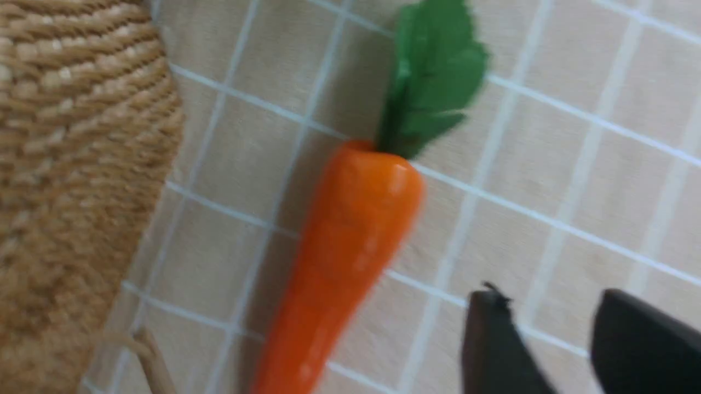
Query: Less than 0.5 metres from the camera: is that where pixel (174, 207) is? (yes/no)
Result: yes
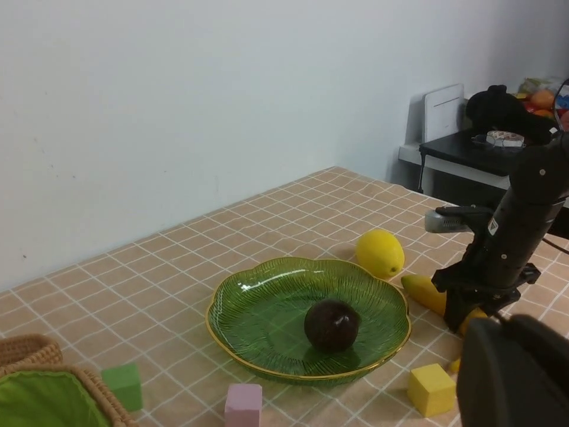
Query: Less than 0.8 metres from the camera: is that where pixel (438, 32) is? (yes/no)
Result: no
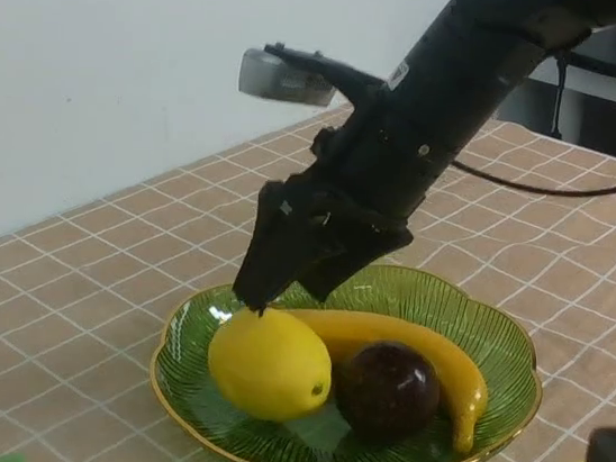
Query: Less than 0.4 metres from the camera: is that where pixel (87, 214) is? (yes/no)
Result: no
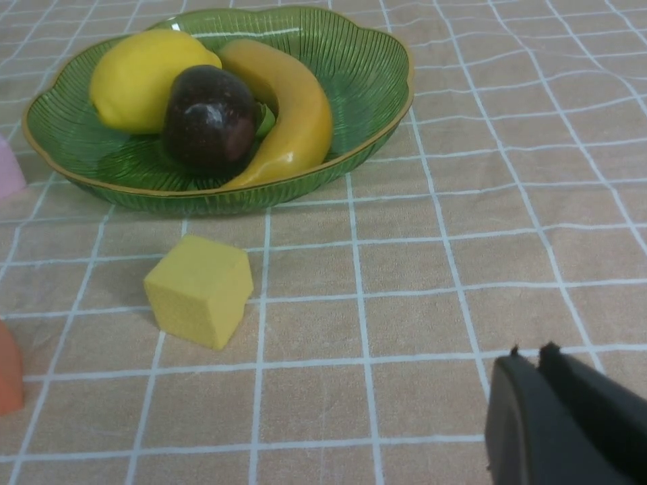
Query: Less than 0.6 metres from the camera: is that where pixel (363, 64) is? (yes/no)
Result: yes
